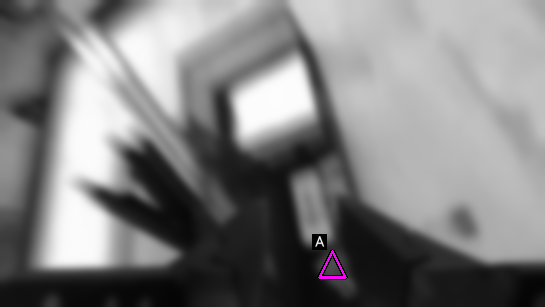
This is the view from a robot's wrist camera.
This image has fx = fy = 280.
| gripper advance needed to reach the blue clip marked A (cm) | 4 |
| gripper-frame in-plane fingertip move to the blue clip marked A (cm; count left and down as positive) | [-3, 7] |
